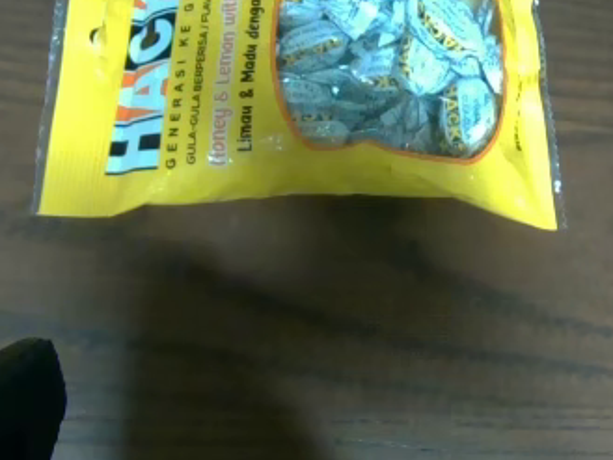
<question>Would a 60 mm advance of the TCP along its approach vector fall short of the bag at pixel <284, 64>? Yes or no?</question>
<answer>yes</answer>
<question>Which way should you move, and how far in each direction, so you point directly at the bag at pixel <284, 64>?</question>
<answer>Correction is 15 mm left and 17 mm up.</answer>
